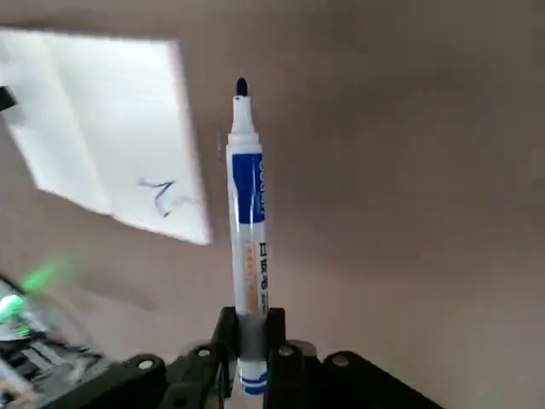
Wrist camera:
Does the gap between the lens and the marker located at 248,231 exceed 16 cm?
No.
Can you tell me which is farther away, pixel 446,66 or pixel 294,218?
Pixel 294,218.
Find how much deeper pixel 304,322 is than pixel 130,64 in this image.
11.7 cm.
Depth to pixel 86,123, please.
33.2 cm.
how far is it the marker located at 248,231 to pixel 130,64
21.6 cm.
How far is pixel 429,169 from where the picture was taken?
22.1 cm.
From where this photo was taken, how far away is pixel 349,271?
30.6 cm.
Now find how far pixel 429,169 is from pixel 86,123.
32.1 cm.
